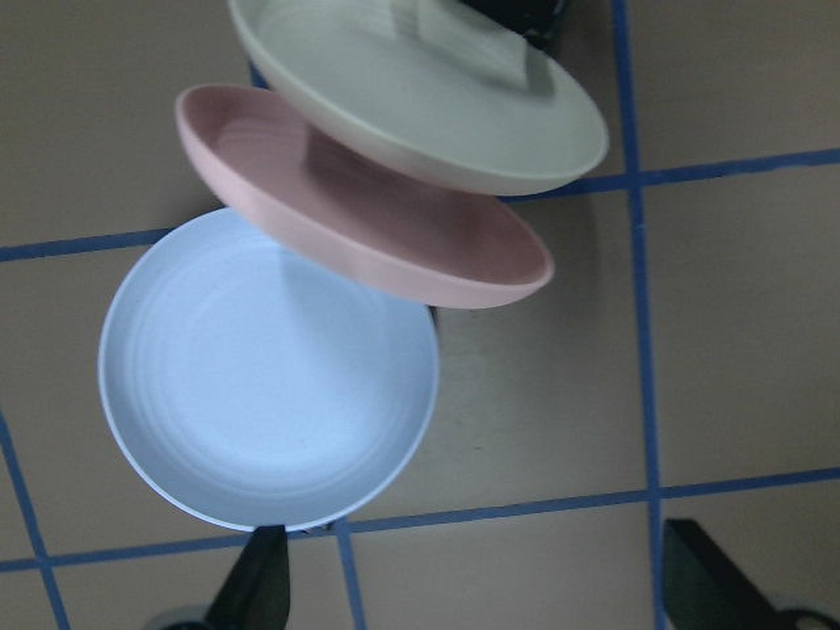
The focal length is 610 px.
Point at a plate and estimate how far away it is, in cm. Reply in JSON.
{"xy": [269, 383], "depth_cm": 41.9}
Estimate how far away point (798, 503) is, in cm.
47.5
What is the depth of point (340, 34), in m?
0.339
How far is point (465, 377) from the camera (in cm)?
44.8
